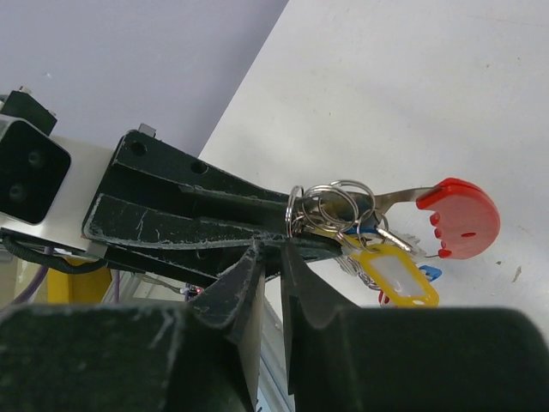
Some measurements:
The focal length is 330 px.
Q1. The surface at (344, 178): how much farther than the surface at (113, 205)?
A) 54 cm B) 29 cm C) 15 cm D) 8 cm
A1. B)

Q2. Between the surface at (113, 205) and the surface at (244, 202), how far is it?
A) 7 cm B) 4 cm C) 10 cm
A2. A)

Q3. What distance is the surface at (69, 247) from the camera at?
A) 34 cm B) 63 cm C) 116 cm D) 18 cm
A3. D)

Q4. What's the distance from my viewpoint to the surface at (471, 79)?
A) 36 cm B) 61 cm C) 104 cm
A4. A)

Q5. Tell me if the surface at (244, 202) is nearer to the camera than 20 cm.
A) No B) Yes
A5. B)

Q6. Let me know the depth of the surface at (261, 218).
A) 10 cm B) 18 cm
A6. B)

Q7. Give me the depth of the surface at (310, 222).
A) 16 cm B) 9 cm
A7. A)

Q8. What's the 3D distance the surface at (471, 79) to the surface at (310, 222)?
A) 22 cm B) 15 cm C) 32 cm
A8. C)

